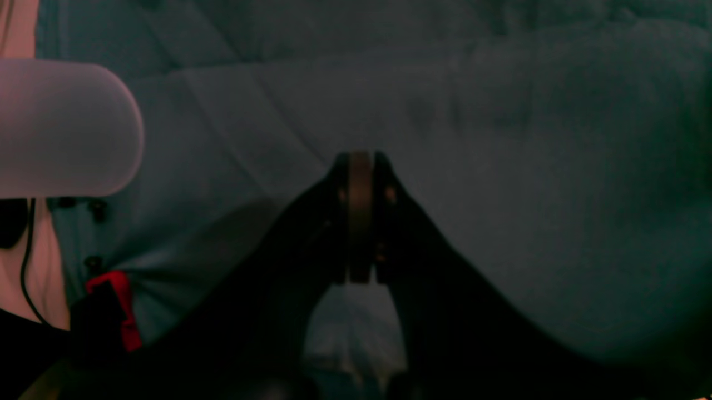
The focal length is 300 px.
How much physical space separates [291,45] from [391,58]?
54 millimetres

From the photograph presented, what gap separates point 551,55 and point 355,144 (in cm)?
9.3

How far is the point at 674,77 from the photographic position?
11.4 cm

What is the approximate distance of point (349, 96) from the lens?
15.1 centimetres

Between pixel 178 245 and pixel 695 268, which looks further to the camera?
pixel 178 245

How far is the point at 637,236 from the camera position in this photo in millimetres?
124

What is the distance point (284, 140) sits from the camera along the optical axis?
0.164 meters

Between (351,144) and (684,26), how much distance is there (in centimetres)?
13.9

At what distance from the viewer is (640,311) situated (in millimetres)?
126

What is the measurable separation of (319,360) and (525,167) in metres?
0.152

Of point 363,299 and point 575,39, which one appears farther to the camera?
point 363,299

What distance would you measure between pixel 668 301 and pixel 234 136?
0.221 m

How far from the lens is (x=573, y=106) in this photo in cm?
12.5

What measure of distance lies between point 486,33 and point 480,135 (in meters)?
0.044

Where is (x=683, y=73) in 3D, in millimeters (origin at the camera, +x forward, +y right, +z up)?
(113, 123, 50)

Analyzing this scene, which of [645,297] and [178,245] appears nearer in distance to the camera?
[645,297]

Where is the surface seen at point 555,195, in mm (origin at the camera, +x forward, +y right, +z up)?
(131, 84, 3)

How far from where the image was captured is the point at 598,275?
0.425ft

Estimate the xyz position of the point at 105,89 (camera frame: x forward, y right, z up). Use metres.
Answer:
(0.187, -0.161, 0.071)

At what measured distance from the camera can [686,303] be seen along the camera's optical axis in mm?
121

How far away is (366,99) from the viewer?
0.148m
